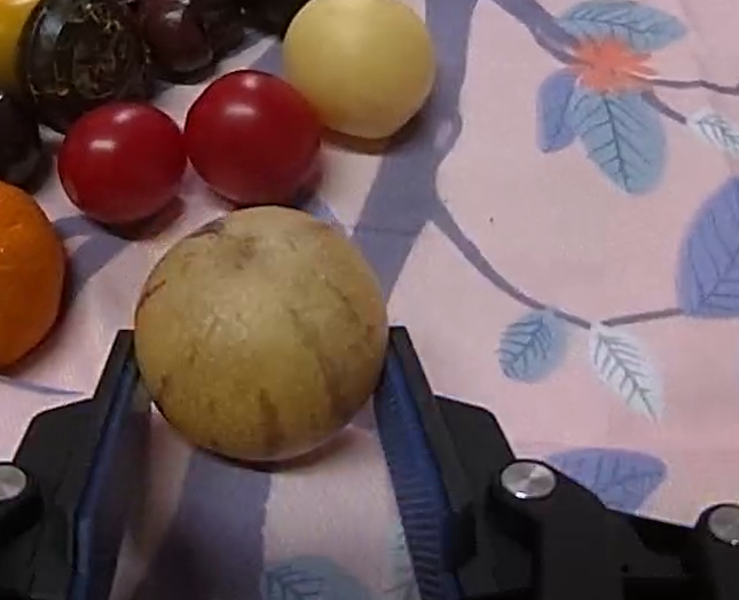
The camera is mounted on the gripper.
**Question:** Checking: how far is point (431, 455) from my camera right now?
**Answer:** 0.090 m

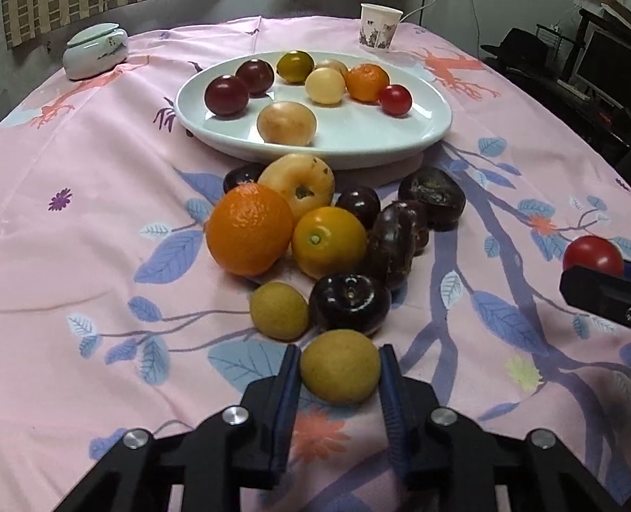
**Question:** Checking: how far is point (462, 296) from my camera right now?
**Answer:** 0.176 m

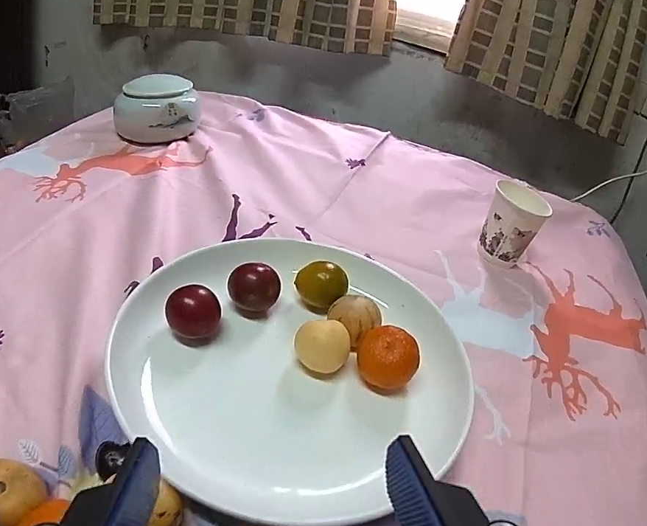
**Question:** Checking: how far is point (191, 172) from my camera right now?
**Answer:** 0.558 m

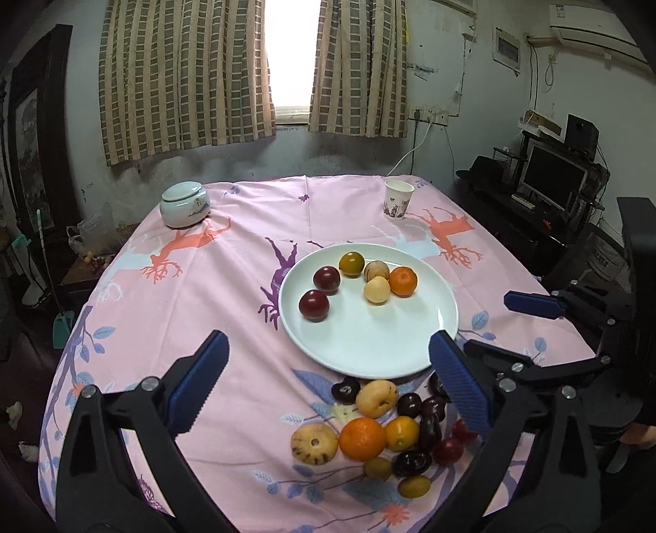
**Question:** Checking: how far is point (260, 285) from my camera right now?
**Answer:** 0.392 m

